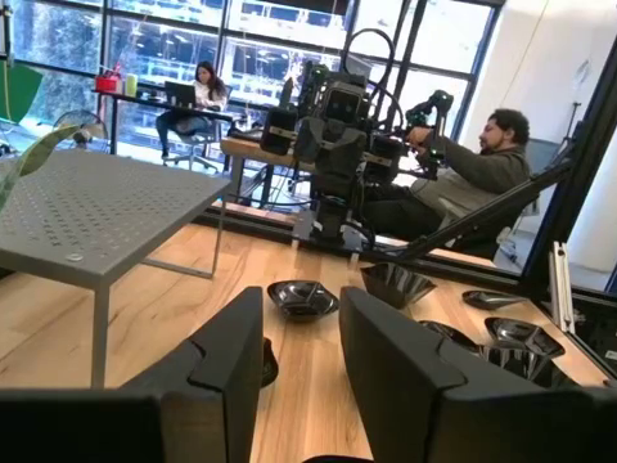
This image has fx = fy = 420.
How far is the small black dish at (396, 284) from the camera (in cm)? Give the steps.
Actual span ~ 9.2 cm
Edges: (363, 269), (420, 298)
Span in the image = sqrt((420 - 363)**2 + (298 - 269)**2) = 64 px
Distance = focal length * actual span / span in the image = 420 * 9.2 / 64 = 60.4 cm
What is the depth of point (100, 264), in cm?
24.5
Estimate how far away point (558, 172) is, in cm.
65.3
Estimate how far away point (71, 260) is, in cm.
24.3
